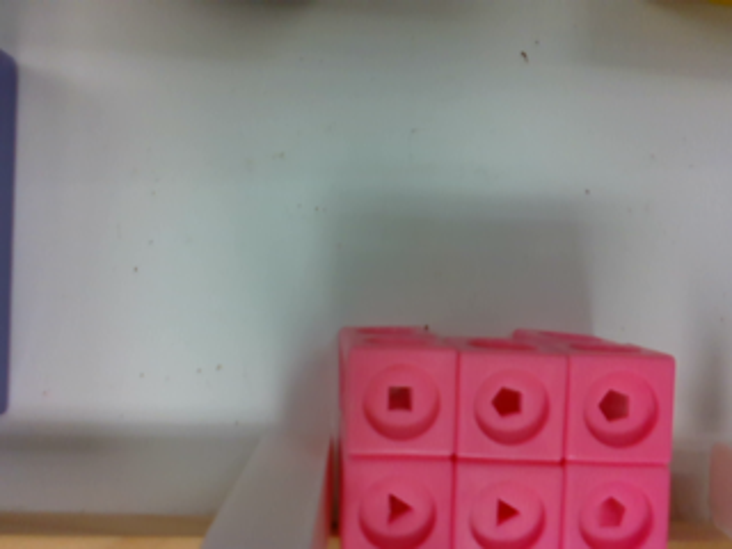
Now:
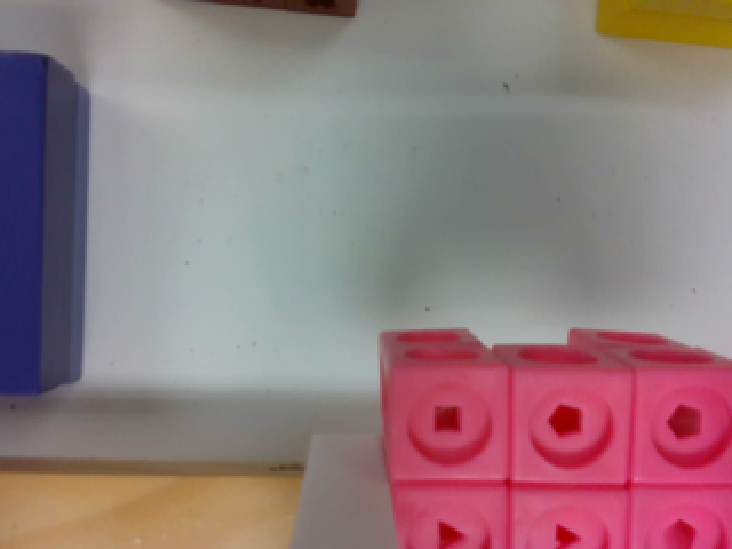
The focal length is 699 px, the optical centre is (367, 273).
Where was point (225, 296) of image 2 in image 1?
[183, 309]
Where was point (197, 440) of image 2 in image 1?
[149, 485]
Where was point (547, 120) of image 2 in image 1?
[574, 96]
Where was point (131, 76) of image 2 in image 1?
[69, 43]
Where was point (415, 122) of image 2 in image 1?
[414, 99]
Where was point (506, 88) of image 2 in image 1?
[524, 57]
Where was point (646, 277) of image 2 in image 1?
[693, 287]
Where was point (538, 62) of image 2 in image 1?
[563, 27]
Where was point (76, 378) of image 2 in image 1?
[3, 410]
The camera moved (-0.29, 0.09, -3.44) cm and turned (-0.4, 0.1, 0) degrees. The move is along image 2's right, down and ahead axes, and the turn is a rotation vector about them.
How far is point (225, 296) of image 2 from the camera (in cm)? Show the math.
Same point in image 1: (183, 309)
Lens distortion: small
Corrected for the turn = (183, 309) rotated by (0.4, -0.1, 0) degrees = (182, 304)
Disparity in x = 182 − 225 = -43 px
Pixels from centre = 182 − 367 = -185 px
Depth = (focal length × move right − pixels from centre × move ahead) ÷ disparity = (699 × (-0.29) − (-185) × (-3.44)) ÷ (-43) = (-202.71 − 636.4) ÷ (-43) = -839.11 ÷ (-43) = 19.5 cm
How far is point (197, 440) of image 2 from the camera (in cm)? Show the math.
Same point in image 1: (149, 485)
Lens distortion: small
Corrected for the turn = (149, 485) rotated by (0.4, -0.1, 0) degrees = (148, 480)
Disparity in x = 148 − 197 = -49 px
Pixels from centre = 148 − 367 = -219 px
Depth = (focal length × move right − pixels from centre × move ahead) ÷ disparity = (699 × (-0.29) − (-219) × (-3.44)) ÷ (-49) = (-202.71 − 753.36) ÷ (-49) = -956.07 ÷ (-49) = 19.5 cm
